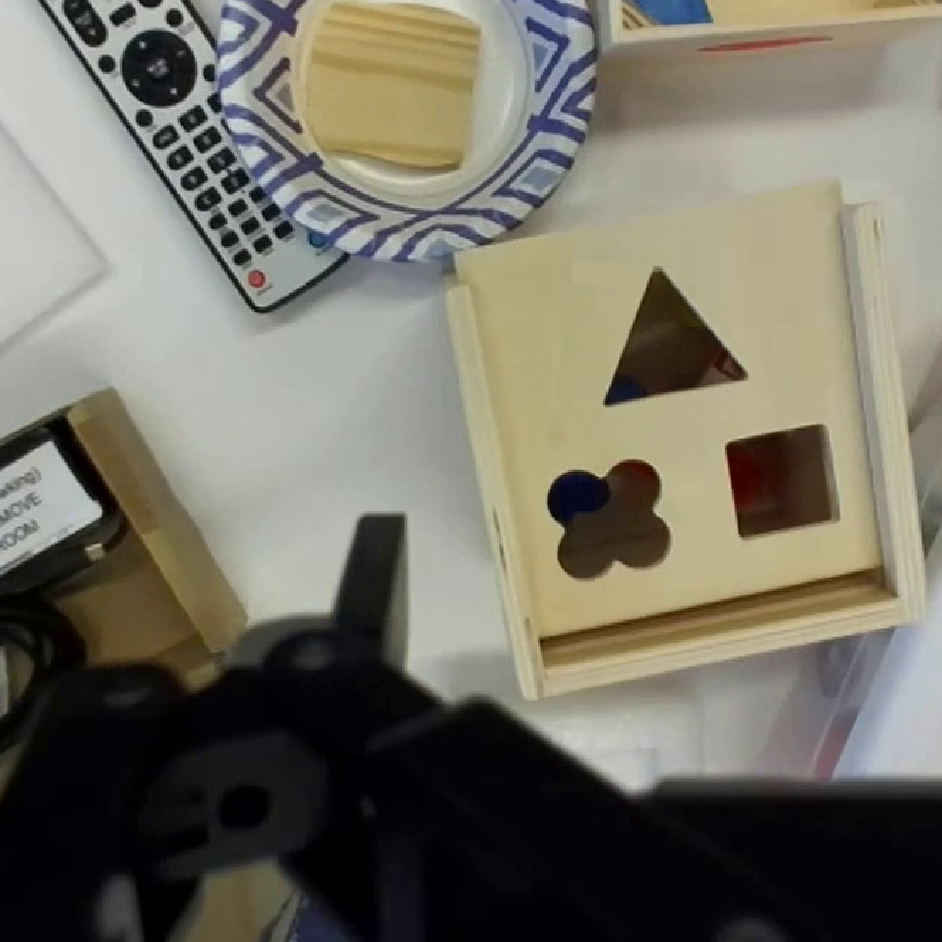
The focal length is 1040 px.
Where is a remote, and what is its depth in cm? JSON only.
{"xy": [132, 23], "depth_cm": 41.5}
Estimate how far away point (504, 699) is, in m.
0.485
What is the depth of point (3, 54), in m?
0.432
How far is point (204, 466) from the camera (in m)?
0.463
